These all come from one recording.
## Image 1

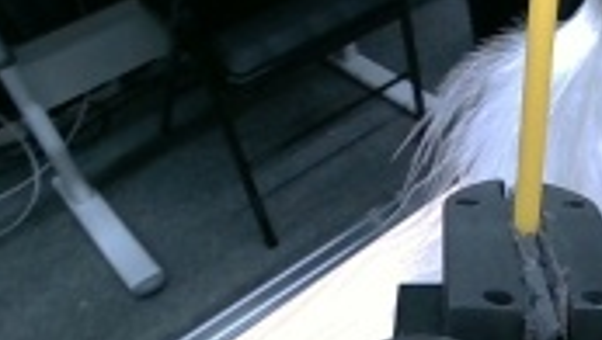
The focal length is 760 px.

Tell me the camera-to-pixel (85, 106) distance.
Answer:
roughly 2.13 m
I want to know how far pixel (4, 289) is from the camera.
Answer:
roughly 1.71 m
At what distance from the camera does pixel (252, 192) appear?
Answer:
roughly 1.52 m
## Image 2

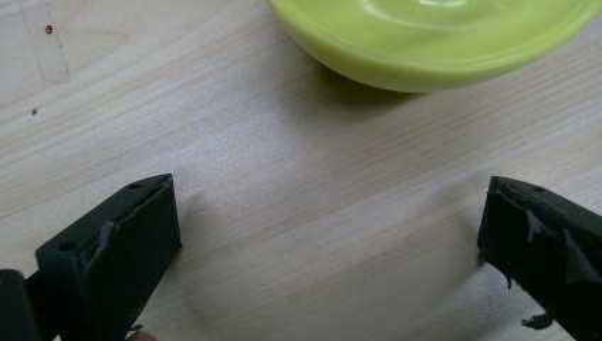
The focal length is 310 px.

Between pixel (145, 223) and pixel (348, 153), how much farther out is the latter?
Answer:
roughly 0.03 m
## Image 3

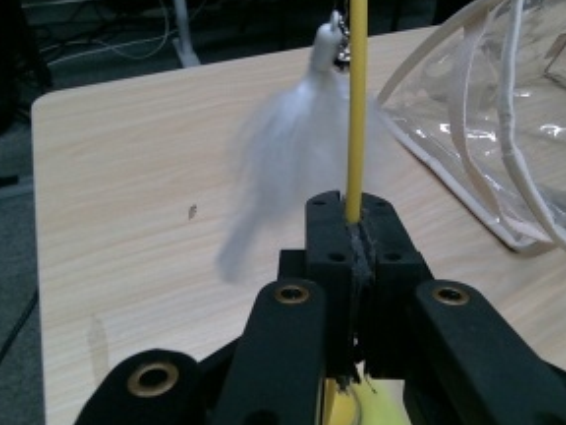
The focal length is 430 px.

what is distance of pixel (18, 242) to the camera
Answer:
roughly 1.12 m
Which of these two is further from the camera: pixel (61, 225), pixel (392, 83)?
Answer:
pixel (392, 83)
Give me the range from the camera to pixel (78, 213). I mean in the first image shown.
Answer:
roughly 1.81 m
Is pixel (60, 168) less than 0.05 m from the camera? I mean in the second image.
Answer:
no
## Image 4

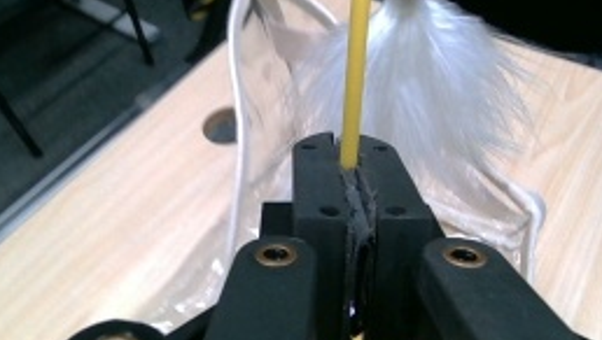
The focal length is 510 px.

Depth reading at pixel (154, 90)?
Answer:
roughly 1.47 m
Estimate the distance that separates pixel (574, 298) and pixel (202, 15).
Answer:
roughly 1.53 m
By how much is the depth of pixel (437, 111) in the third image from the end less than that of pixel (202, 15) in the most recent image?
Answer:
1.56 m
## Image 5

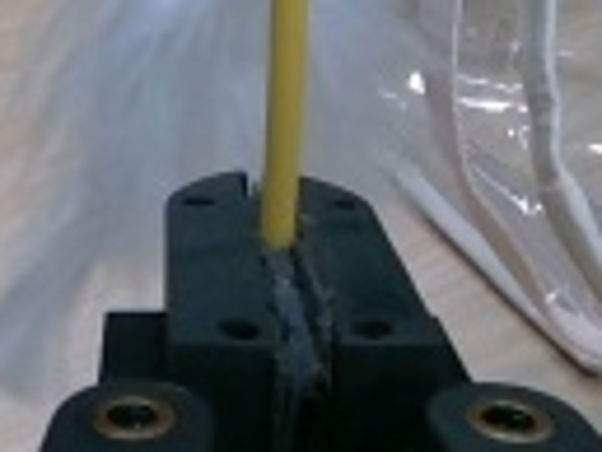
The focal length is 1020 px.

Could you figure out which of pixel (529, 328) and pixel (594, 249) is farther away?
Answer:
pixel (529, 328)
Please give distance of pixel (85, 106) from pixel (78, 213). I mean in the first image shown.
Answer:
roughly 0.42 m
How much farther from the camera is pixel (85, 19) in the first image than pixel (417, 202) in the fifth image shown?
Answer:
1.35 m
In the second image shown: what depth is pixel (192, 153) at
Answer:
roughly 0.10 m
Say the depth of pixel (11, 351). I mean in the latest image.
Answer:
roughly 0.33 m
